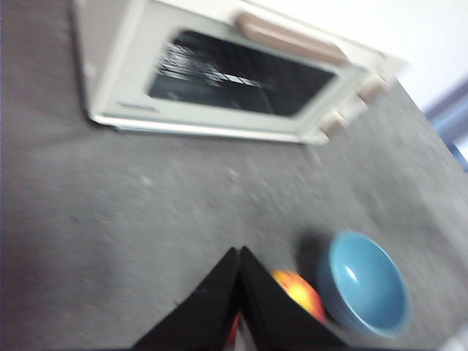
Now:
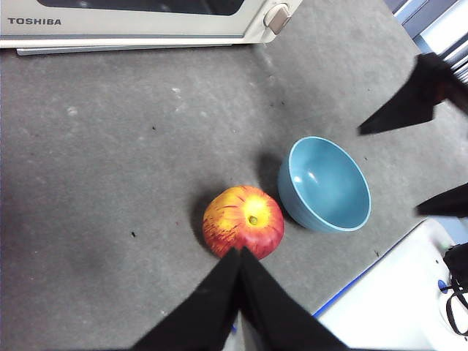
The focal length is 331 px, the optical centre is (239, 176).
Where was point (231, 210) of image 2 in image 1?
hidden
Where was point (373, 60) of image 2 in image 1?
[413, 167]
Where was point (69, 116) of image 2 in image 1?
[141, 185]
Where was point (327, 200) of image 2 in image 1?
[364, 300]
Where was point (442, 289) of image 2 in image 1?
out of view
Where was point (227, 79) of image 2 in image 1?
[277, 168]
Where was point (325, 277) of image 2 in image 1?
out of view
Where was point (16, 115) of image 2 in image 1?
[101, 179]
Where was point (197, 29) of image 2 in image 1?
[259, 125]
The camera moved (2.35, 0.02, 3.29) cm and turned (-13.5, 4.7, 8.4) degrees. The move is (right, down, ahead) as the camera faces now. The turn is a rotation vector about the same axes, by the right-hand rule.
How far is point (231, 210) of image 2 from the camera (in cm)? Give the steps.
Same point in image 1: hidden, so can't triangulate
Estimated depth ≈ 30.4 cm
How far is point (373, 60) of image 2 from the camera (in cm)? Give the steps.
Same point in image 1: (413, 167)
Lens distortion: small
Corrected for the turn = (413, 167) rotated by (13.5, -4.7, -8.4) degrees = (377, 65)
Disparity in y = 65 − 60 = 5 px, too small to triangulate
Estimated depth ≈ 74.8 cm
